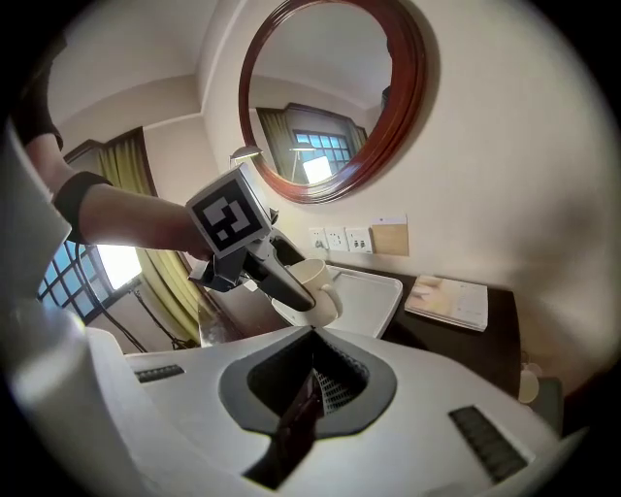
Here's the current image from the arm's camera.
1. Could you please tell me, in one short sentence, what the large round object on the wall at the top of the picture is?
It is a mirror with a reddish-brown frame.
2. Tell me: the cup at (308,282) or the point at (397,213), which is nearer the camera?
cup at (308,282)
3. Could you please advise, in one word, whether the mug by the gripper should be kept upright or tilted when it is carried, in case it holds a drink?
Upright
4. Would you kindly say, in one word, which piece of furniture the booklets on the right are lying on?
Desk
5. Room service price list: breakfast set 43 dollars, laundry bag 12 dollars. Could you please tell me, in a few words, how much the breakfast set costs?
43 dollars
6. What's the depth of the tray at (369,292) in this frame, in millimeters? Leave out the unit.
355
